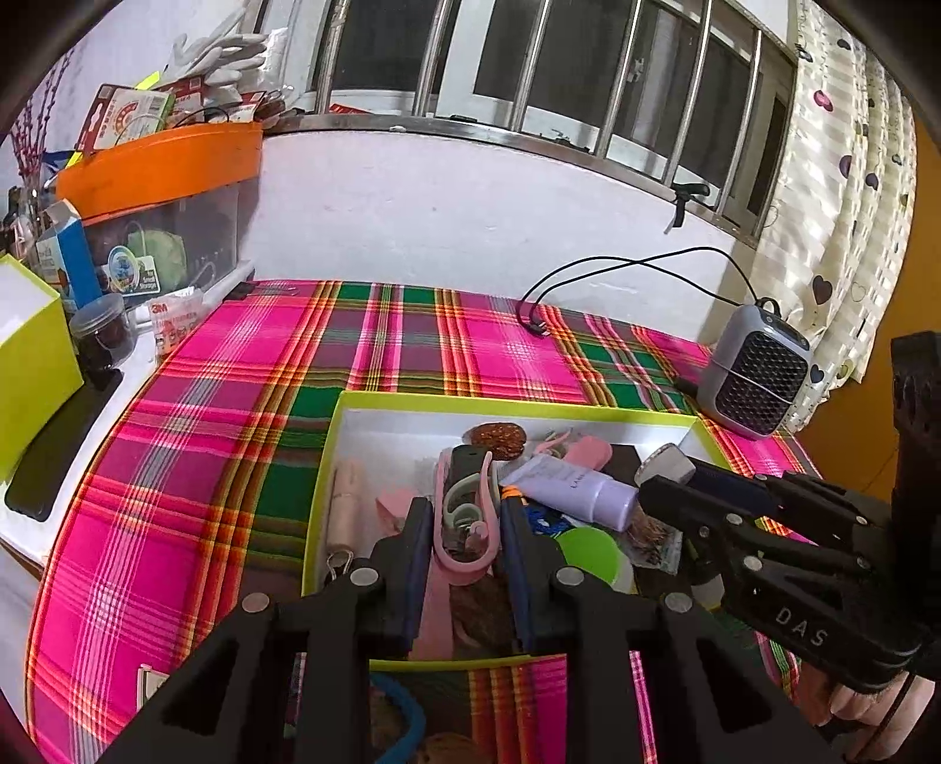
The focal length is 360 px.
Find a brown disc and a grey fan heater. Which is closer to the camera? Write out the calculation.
Brown disc: at (494, 438), depth ≈ 22.0 cm
Grey fan heater: at (756, 377), depth ≈ 27.7 cm
Compare the depths: 22.0 < 27.7
Answer: brown disc
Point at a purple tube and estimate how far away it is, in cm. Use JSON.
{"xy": [577, 491], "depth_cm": 16.1}
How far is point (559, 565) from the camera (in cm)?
8.4
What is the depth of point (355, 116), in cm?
35.5
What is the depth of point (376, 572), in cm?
8.0
